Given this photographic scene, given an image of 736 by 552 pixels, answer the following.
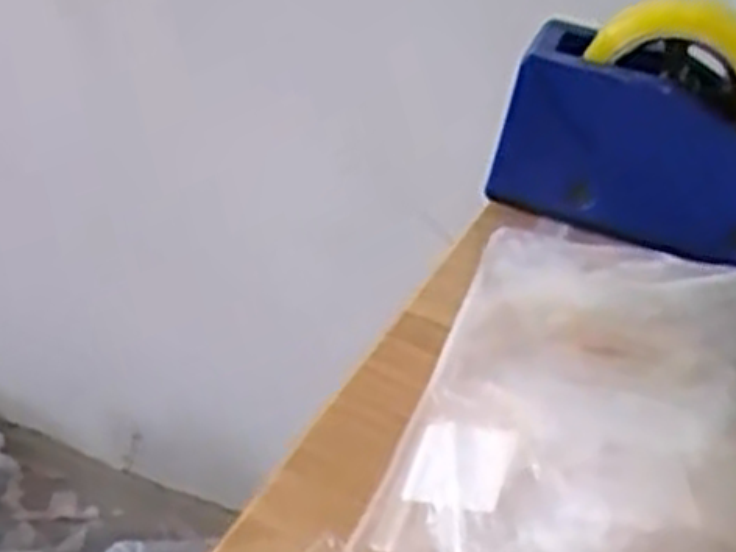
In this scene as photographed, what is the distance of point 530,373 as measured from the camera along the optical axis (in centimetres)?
53.6

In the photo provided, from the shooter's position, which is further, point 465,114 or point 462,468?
point 465,114

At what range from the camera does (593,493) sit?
1.560ft

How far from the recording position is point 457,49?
1.278m

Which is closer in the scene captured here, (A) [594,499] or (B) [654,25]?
(A) [594,499]

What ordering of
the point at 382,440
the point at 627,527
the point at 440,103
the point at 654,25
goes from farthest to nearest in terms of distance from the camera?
the point at 440,103 → the point at 654,25 → the point at 382,440 → the point at 627,527

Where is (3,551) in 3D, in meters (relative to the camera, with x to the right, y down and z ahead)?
(-0.312, 0.237, 0.982)

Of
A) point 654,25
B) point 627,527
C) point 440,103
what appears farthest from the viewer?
point 440,103

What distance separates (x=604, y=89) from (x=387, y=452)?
0.262 meters

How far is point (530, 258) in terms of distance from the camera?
0.618m

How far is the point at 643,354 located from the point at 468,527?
128 millimetres

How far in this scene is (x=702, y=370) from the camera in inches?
22.11

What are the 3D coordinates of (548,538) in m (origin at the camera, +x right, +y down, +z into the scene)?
(0.069, 0.102, 0.466)

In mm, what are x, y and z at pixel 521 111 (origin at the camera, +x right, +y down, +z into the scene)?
(89, -97, 715)

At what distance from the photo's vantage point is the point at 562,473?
19.15 inches

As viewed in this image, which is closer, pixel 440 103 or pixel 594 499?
pixel 594 499

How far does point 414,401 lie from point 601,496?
0.351 feet

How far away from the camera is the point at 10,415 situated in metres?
1.251

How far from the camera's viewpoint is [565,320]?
0.569 meters

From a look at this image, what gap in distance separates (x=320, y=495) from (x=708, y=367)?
0.634ft

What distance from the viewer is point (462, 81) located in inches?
50.74

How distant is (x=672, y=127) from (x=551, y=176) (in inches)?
2.93

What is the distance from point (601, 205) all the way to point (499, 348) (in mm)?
191
